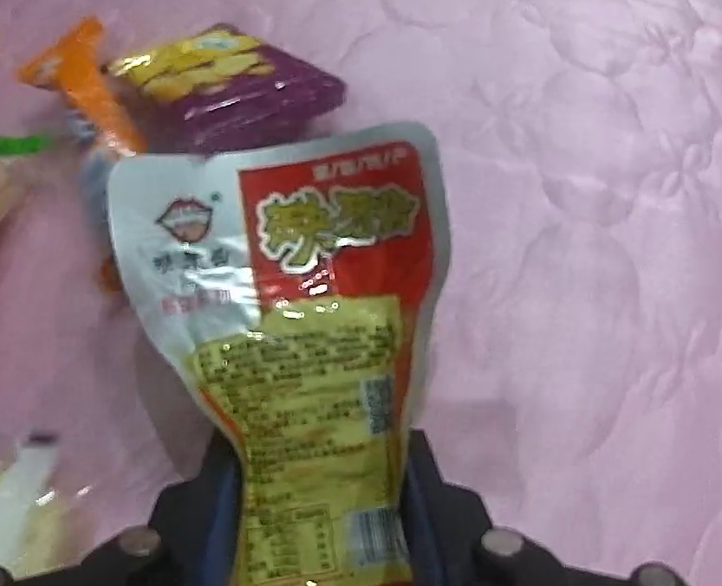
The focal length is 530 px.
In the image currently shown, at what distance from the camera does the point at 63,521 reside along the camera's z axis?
3.95 inches

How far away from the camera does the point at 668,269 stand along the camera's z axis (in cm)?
13.8

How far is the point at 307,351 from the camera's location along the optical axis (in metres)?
0.10

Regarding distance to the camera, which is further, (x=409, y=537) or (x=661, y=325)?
(x=661, y=325)

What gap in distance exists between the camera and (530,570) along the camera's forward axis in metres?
0.07

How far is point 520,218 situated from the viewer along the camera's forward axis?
0.467 ft

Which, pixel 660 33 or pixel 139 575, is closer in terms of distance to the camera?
pixel 139 575

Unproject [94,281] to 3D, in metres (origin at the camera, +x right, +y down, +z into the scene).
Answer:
(-0.073, -0.003, 0.132)

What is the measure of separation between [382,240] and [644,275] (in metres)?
0.08

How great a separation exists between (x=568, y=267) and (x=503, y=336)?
1.13 inches

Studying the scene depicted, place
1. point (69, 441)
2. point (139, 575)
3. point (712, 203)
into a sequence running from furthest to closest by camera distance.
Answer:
point (712, 203) > point (69, 441) > point (139, 575)

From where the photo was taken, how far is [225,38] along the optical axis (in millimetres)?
160

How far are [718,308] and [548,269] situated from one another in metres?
0.06

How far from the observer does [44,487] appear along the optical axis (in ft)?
0.34

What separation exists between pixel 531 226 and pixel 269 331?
0.08 metres

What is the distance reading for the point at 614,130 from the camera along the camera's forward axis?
0.515ft

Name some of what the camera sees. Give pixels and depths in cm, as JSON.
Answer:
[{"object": "red-and-silver pouch", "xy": [308, 341], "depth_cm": 9.9}, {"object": "pink tabletop", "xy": [706, 255], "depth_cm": 14.0}]

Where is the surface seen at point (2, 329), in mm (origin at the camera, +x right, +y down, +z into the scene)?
(-101, 10, 125)
